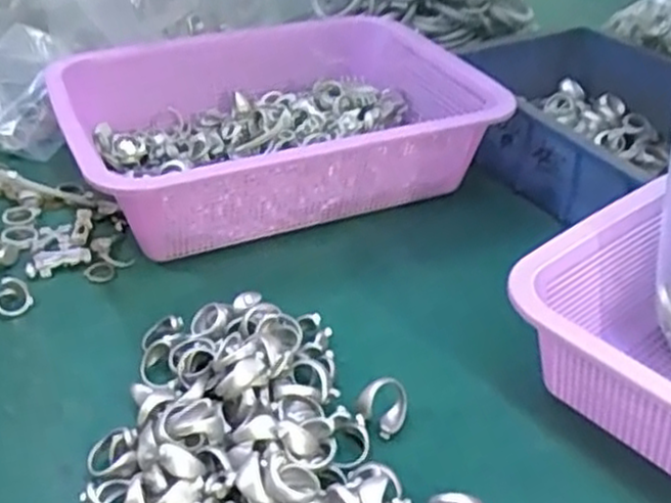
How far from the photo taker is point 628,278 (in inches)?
17.92

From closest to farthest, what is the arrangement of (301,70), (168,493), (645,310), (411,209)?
1. (168,493)
2. (645,310)
3. (411,209)
4. (301,70)

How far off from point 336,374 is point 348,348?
0.97 inches

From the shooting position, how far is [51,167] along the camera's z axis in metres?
0.618

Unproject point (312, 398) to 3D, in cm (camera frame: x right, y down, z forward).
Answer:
(-1.2, 7.4, 39.2)

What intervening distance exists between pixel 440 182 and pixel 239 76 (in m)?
0.199

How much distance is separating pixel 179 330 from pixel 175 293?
0.047m

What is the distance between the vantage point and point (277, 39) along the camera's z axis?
65.8cm

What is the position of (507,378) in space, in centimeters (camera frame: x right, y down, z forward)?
(9.6, 7.1, 43.5)

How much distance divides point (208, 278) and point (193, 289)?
16 mm

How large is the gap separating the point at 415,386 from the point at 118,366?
0.537 ft

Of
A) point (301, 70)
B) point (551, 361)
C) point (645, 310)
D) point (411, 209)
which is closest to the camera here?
point (551, 361)

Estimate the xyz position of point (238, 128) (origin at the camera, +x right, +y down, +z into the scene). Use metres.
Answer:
(-0.076, -0.096, 0.596)

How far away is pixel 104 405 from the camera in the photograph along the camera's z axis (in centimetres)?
40.3

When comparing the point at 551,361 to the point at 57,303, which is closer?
the point at 551,361

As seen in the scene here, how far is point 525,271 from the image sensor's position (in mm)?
393

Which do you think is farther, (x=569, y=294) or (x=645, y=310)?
(x=645, y=310)

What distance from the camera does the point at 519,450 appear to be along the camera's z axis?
39.7 centimetres

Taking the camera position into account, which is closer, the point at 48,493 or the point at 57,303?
the point at 48,493

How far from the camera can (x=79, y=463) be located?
0.375 m

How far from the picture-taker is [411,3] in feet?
2.382

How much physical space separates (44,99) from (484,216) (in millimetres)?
353

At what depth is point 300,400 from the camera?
390 millimetres
